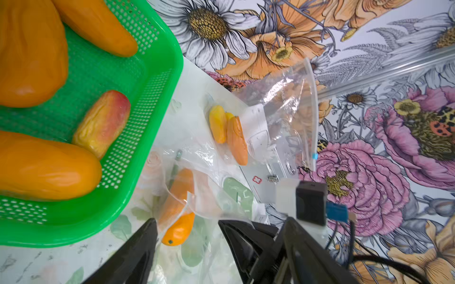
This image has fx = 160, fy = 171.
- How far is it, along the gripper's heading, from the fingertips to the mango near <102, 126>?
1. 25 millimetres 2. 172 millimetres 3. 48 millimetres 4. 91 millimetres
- 2
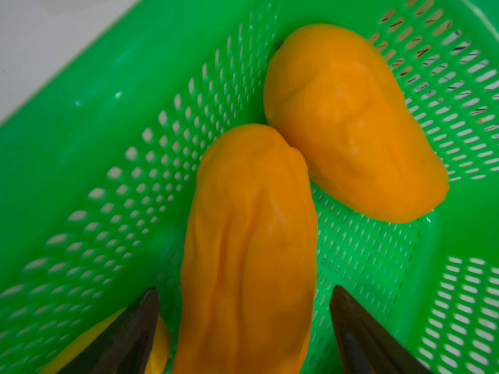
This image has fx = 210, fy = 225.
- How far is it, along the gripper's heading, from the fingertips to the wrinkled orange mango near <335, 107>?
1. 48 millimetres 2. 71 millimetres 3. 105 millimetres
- 1
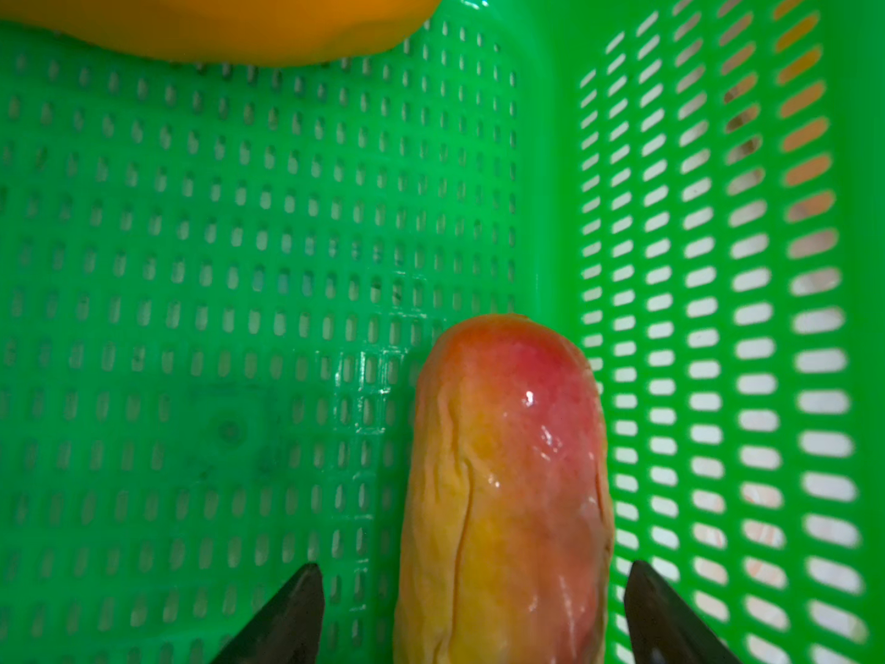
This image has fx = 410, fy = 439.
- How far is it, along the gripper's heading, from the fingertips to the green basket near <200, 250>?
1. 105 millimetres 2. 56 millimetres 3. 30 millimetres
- 2
